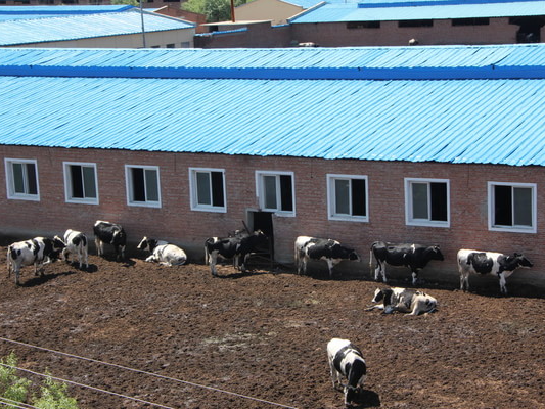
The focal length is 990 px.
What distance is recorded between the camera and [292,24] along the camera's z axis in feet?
252

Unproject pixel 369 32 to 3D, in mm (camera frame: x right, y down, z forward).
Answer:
(7253, -12865, 73946)

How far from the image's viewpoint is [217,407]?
1920cm

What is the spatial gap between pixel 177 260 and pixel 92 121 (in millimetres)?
7210

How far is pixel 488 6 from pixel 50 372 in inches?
2247

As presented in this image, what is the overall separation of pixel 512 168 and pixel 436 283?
3.76 meters

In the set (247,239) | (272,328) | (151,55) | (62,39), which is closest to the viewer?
(272,328)

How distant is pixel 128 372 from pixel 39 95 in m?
19.8

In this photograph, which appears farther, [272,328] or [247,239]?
[247,239]

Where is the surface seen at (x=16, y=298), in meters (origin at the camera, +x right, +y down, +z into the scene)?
(-6.98, 2.55, 27.10)

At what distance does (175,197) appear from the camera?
30.5 metres

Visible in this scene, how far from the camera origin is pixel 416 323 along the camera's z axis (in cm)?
2326

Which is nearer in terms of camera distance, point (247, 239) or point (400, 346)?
point (400, 346)

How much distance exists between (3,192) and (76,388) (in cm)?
1472

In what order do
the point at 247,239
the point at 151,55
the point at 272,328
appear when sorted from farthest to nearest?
the point at 151,55 → the point at 247,239 → the point at 272,328

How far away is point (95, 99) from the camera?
1450 inches

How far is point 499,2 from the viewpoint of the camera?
242 ft

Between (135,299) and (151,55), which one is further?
(151,55)

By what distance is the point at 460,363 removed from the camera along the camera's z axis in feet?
67.8

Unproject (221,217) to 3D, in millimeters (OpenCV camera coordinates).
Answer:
(-1541, 385, 29888)

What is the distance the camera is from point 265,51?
39.0 m

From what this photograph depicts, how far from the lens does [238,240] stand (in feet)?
93.5

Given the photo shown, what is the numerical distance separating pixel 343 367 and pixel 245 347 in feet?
12.4
